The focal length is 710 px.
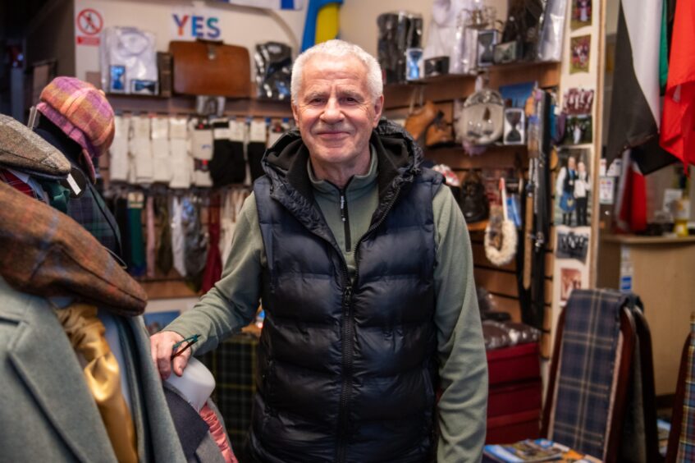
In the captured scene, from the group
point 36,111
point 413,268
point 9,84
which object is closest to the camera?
point 413,268

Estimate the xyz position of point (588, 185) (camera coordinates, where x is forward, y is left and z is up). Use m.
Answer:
(3.71, -1.25, 0.24)

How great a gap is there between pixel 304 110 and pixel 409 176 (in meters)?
0.31

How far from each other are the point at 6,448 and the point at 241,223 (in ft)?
3.57

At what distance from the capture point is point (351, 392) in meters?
1.72

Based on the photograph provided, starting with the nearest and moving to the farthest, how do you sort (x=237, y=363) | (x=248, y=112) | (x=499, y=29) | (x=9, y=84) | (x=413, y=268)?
(x=413, y=268) → (x=237, y=363) → (x=499, y=29) → (x=248, y=112) → (x=9, y=84)

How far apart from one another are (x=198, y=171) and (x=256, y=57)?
1.12 metres

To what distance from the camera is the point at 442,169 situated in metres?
4.23

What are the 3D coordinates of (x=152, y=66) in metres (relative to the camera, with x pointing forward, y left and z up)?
(5.48, 1.50, 1.27)

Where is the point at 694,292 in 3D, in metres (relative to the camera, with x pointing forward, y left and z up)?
(4.03, -1.96, -0.35)

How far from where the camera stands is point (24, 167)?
1.05 meters

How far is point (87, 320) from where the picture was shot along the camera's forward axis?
102 centimetres

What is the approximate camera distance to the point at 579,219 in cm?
375

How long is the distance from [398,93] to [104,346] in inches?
181

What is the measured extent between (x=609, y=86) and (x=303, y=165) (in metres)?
2.65

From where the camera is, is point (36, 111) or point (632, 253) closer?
point (36, 111)

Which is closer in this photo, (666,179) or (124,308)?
(124,308)

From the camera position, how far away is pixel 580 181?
147 inches

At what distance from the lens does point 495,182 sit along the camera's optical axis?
14.2 feet

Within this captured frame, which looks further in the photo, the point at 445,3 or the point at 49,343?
the point at 445,3

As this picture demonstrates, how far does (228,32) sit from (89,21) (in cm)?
112

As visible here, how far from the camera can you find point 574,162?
376cm

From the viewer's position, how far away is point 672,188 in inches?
172
